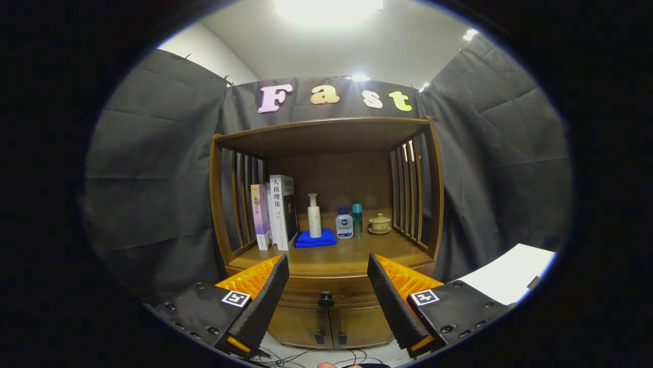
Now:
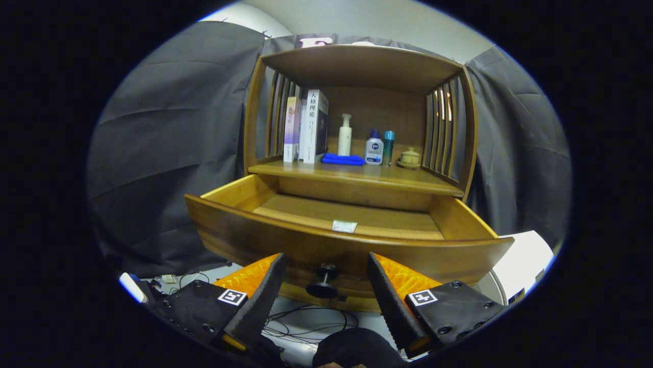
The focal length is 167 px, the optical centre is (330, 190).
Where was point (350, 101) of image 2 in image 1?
[314, 172]
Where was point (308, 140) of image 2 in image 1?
[278, 229]
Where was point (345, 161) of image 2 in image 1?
[317, 243]
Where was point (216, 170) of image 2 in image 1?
[195, 244]
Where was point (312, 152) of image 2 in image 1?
[284, 240]
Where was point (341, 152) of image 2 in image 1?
[312, 233]
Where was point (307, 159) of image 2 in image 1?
[281, 247]
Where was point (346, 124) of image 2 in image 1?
[313, 204]
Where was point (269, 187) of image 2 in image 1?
hidden
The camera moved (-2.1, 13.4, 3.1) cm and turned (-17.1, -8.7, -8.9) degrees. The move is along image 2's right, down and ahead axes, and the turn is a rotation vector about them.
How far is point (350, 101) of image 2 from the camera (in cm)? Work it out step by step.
Match in image 1: (314, 172)
Lens distortion: too large to triangulate
Depth ≈ 59.0 cm
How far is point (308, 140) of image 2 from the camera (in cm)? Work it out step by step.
Match in image 1: (278, 229)
Lens distortion: too large to triangulate
Depth ≈ 47.2 cm
